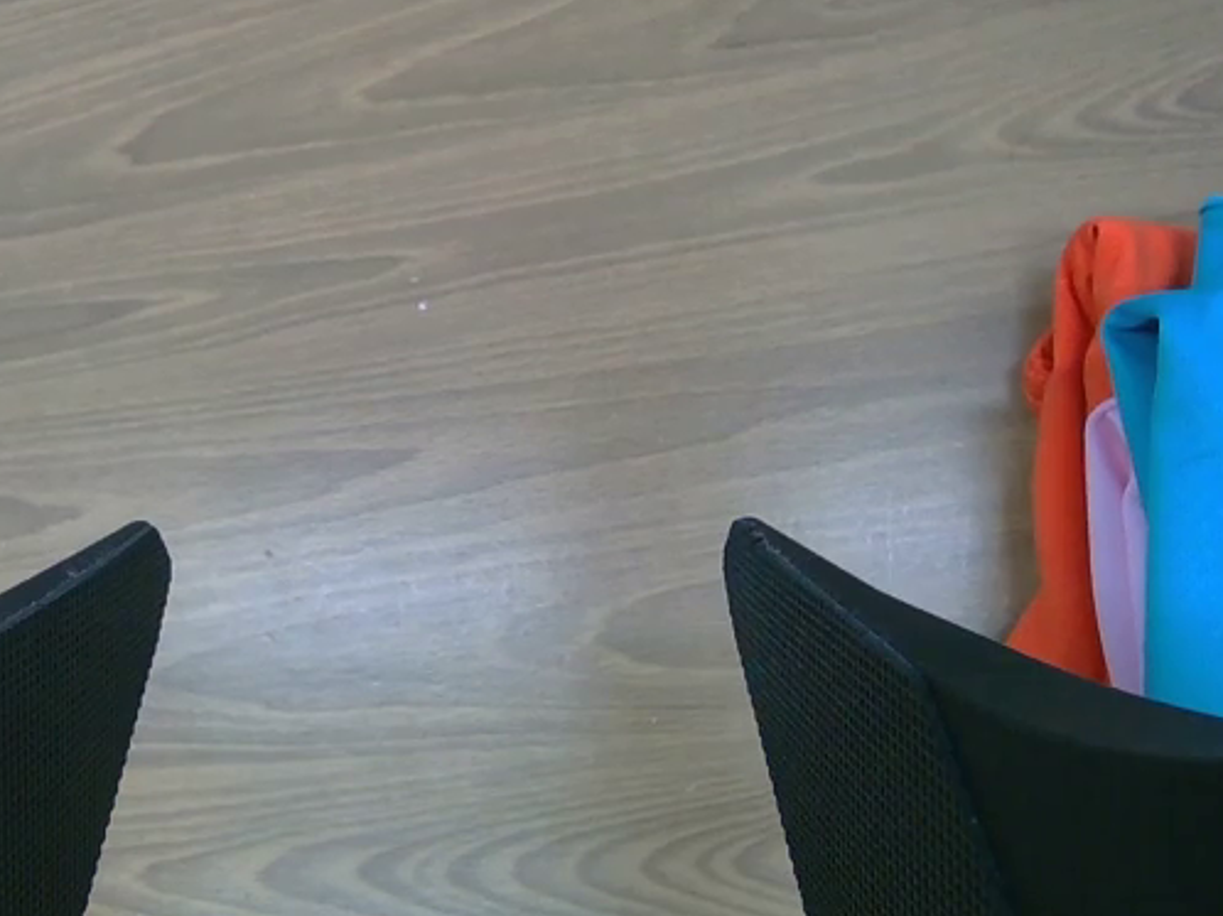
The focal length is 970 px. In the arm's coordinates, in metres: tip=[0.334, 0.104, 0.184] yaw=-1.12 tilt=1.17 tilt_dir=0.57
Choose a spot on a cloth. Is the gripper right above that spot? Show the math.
Cloth: at (1113, 259)
Going straight down, the gripper lands at: (604, 620)
Gap right in the image ~ 0.146 m
Gap up in the image ~ 0.086 m
Image right, in the arm's axes = (cos(yaw), sin(yaw)) = (cos(-1.12), sin(-1.12)) = (0.436, -0.900)
Image up, in the arm's axes = (-sin(yaw), cos(yaw)) = (0.900, 0.436)
Move = gap right * image right + gap up * image up = 0.146 * (0.436, -0.900) + 0.086 * (0.900, 0.436) = (0.141, -0.094) m
Goal = tip + move = (0.334, 0.104) + (0.141, -0.094) = (0.475, 0.010) m
Length of the move = sqrt(0.141**2 + (-0.094)**2) = 0.169 m
Lined up (within 0.02 m)? 0.169 >= 0.02, so no
